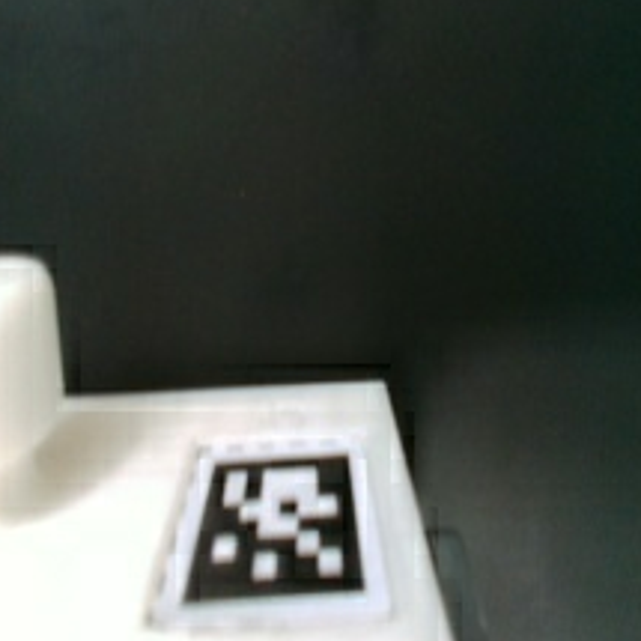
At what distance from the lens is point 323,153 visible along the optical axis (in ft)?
0.287

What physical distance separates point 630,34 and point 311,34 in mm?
59

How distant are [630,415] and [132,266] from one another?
0.102 meters

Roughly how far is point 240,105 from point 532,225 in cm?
5.7

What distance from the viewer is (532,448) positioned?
0.098m

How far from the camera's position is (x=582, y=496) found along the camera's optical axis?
0.328 feet

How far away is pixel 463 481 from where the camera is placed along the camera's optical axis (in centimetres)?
9.8

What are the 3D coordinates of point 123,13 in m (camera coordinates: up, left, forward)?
(0.030, 0.034, 0.083)

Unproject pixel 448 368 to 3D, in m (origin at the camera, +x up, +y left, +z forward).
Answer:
(-0.005, -0.026, 0.095)

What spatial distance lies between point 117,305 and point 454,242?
65 millimetres

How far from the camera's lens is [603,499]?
0.100m

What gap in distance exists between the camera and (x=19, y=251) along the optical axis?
88mm

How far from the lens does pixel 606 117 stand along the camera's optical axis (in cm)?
8.9

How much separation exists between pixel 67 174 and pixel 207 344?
0.030 m

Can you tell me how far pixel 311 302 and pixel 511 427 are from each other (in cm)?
4.4

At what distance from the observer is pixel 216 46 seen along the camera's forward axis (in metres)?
0.084

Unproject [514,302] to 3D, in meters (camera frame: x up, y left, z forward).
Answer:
(0.002, -0.038, 0.093)

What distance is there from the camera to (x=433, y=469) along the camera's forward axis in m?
0.098
